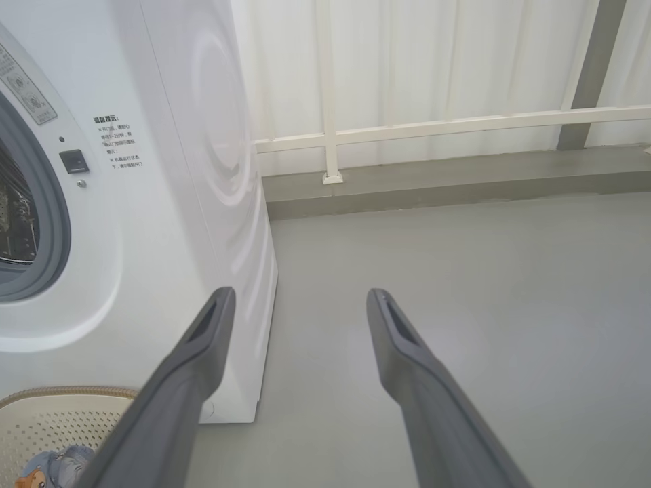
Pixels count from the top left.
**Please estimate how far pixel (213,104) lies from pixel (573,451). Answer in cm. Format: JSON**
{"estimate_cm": 71.8}

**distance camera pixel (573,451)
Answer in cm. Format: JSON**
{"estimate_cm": 49.1}

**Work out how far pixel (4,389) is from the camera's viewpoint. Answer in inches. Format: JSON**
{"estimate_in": 18.2}

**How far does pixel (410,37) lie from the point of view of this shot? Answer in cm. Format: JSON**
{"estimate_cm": 110.6}

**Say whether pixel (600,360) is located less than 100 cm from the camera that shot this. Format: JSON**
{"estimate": true}

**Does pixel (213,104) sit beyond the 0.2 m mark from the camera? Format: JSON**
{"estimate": true}

